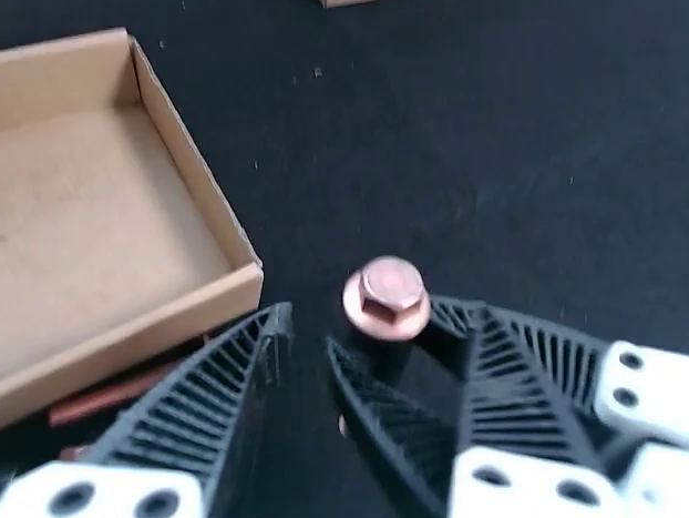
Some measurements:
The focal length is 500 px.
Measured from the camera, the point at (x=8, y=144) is 24.9 cm away.
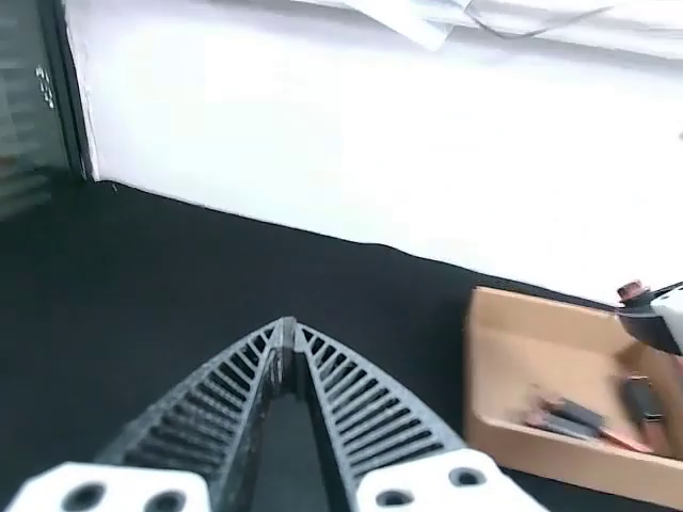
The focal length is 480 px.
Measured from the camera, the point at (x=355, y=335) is 47.5 cm away.
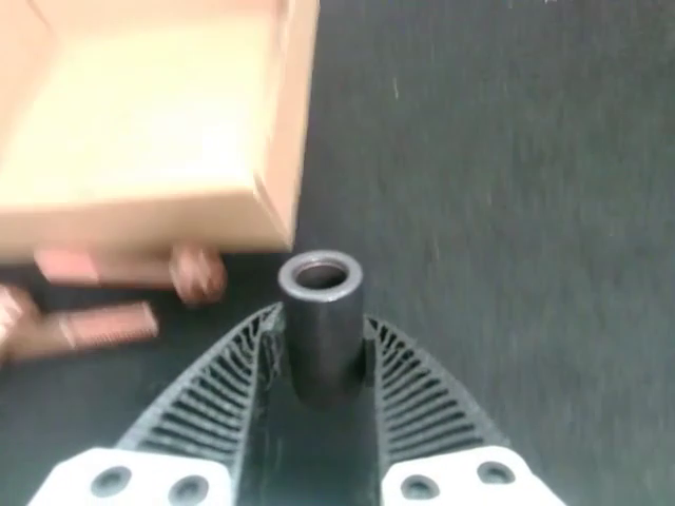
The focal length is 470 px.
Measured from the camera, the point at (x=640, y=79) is 18.1 cm away.
